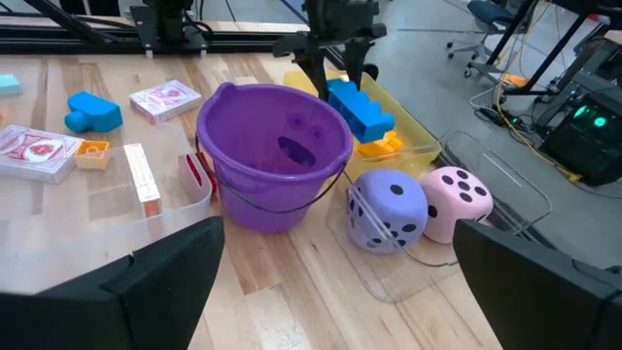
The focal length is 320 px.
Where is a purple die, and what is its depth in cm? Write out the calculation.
Location: (390, 190)
Opposite edges: (346, 211), (427, 211)
Size in pixels = 427 - 346 = 81 px
True size ≈ 9.5 cm
Distance from the camera = focal length × true size / size in pixels = 320 × 9.5 / 81 = 37.5 cm
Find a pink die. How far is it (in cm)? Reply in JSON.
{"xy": [459, 195], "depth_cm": 40.6}
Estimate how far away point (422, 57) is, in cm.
346.5
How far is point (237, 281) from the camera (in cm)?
34.8
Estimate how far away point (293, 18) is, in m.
3.47
